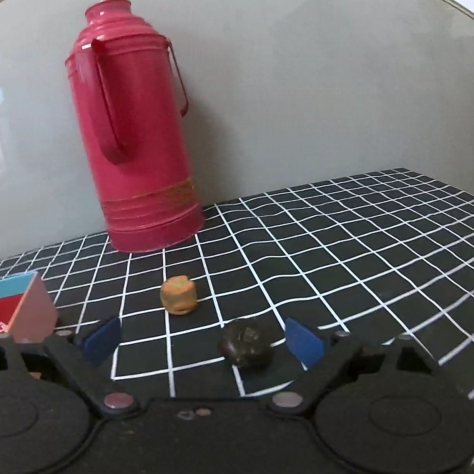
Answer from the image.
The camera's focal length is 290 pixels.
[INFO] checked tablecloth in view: yes
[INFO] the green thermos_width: not in frame
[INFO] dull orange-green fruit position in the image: <178, 295>
